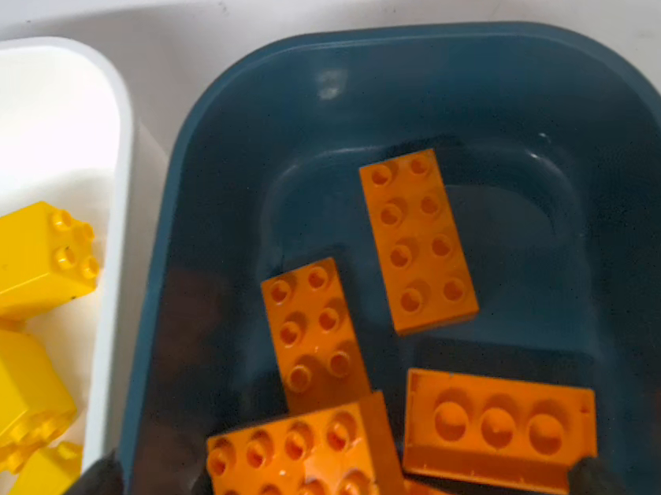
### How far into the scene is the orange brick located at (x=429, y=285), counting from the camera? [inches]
7.9 in

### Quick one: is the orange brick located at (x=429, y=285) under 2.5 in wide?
yes

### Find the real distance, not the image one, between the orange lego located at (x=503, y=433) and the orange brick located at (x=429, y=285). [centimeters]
5.3 cm

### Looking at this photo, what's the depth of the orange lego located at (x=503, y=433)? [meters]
0.185 m

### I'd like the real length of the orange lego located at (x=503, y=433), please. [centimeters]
6.4 cm

